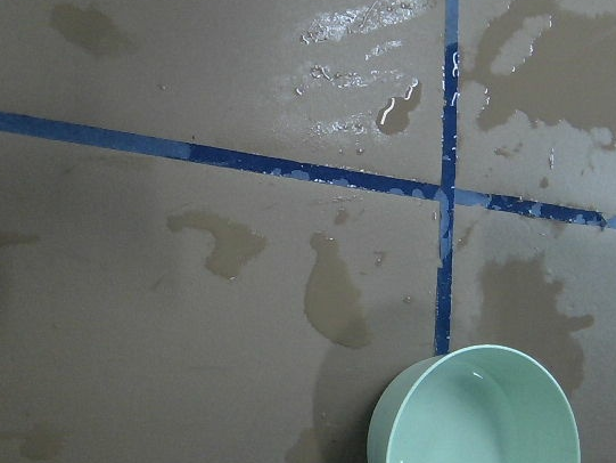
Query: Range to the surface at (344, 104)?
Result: about 0.316 m
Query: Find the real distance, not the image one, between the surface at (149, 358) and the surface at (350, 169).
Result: about 0.153 m
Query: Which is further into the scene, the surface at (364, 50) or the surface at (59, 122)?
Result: the surface at (364, 50)
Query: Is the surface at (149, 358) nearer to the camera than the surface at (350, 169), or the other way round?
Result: the surface at (149, 358)
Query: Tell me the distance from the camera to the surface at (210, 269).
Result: about 0.279 m
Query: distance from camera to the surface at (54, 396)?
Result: about 0.247 m
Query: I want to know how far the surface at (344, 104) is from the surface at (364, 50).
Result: about 0.038 m
